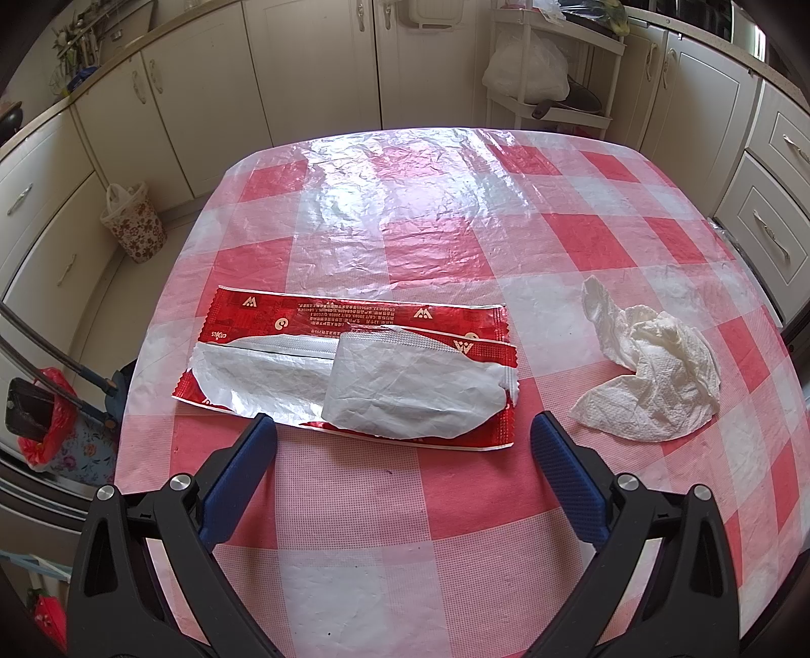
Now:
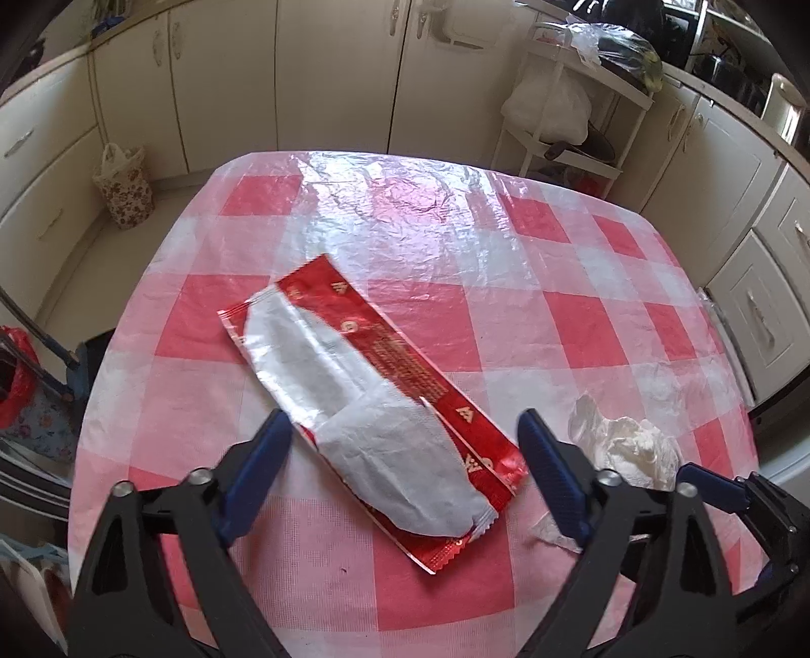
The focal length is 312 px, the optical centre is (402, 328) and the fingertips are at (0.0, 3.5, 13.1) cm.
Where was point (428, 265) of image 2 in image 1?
[432, 206]
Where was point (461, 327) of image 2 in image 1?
[470, 248]
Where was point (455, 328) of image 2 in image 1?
[465, 249]
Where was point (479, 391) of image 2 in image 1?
[494, 294]
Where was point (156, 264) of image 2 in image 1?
[186, 251]
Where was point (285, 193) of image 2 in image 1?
[295, 175]
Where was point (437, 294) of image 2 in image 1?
[444, 226]
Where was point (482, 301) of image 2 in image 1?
[486, 227]
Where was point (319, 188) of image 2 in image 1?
[324, 165]
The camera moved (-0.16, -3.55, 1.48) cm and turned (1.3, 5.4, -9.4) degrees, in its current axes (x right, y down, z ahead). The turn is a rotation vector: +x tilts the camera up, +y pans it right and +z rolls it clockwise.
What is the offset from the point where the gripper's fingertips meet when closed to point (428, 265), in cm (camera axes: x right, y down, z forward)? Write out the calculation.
Same point in image 1: (432, 206)
Lens distortion: too large to triangulate
Estimated depth ≈ 18.1 cm
Right of the camera = (x − centre x) × depth / focal length = (428 − 402) × 18.1 / 312 = 1.5 cm
Down from the camera = (y − centre y) × depth / focal length = (265 − 328) × 18.1 / 312 = -3.7 cm
Offset = (right, down, depth) − fingertips = (1.5, -3.7, 18.1) − (0.0, 3.5, 13.1) = (1.5, -7.2, 5.0) cm
Between the fingers? no
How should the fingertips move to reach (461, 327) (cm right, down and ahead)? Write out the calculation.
Same point in image 1: (470, 248)
Lens distortion: small
Without the rotation = (470, 248) rotated by (-1.3, -5.4, 9.4) degrees = (451, 266)
Shift in y = 266 − 327 = -61 px
Pixels from centre = 266 − 328 = -62 px
Depth = (focal length × move down − pixels from centre × move ahead) / shift = (312 × (-3.55) − (-62) × 1.48) / (-61) = (-1107.6 − (-91.76)) / (-61) = -1015.84 / (-61) = 16.7 cm
Right of the camera = (x − centre x) × depth / focal length = (461 − 402) × 16.7 / 312 = 3.2 cm
Down from the camera = (y − centre y) × depth / focal length = (327 − 328) × 16.7 / 312 = -0.1 cm
Offset = (right, down, depth) − fingertips = (3.2, -0.1, 16.7) − (0.0, 3.5, 13.1) = (3.2, -3.6, 3.6) cm
Between the fingers? no
